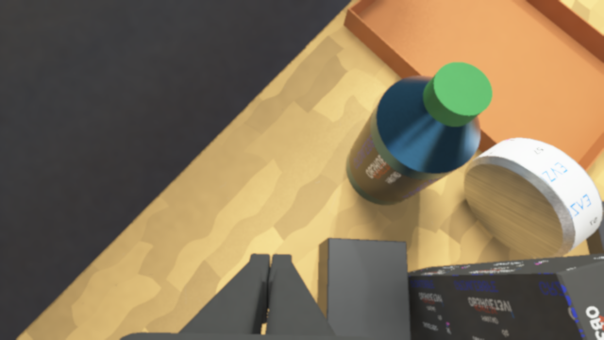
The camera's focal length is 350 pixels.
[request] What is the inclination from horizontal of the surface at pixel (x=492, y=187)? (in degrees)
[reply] about 90 degrees
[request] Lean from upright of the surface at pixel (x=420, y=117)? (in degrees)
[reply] about 36 degrees
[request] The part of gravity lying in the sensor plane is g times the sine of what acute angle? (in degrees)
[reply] about 18 degrees
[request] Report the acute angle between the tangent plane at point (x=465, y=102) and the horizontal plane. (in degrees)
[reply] about 0 degrees
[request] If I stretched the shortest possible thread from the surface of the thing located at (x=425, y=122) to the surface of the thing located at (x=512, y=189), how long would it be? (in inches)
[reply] about 0.9 in
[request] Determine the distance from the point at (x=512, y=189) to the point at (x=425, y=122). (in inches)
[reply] about 3.9 in
